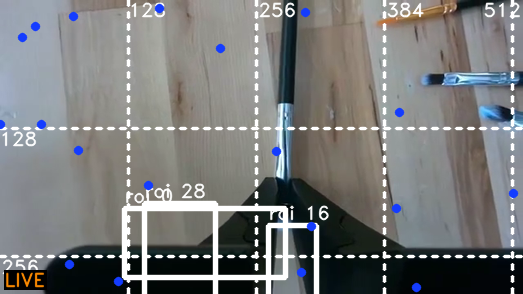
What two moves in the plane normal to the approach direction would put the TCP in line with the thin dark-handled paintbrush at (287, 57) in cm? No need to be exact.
Left 0 centimeters, then up 5 centimeters
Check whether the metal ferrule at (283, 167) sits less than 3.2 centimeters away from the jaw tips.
Yep
